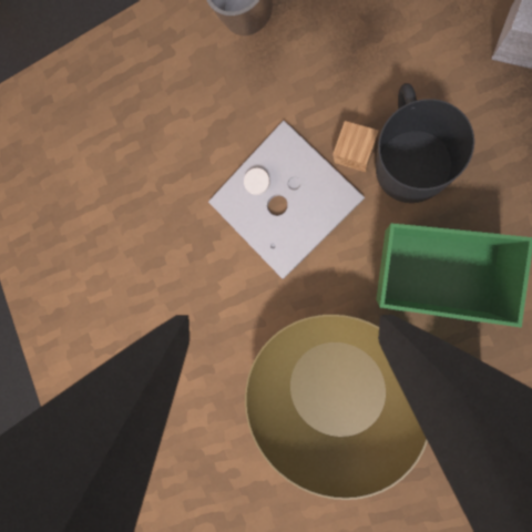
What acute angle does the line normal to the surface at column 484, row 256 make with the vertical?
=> Approximately 0°.
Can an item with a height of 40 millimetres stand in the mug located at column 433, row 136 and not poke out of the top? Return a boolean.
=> True
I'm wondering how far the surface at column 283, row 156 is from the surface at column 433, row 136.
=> Approximately 162 millimetres.
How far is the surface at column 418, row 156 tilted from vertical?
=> Approximately 90°.
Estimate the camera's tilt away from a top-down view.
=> Approximately 13°.
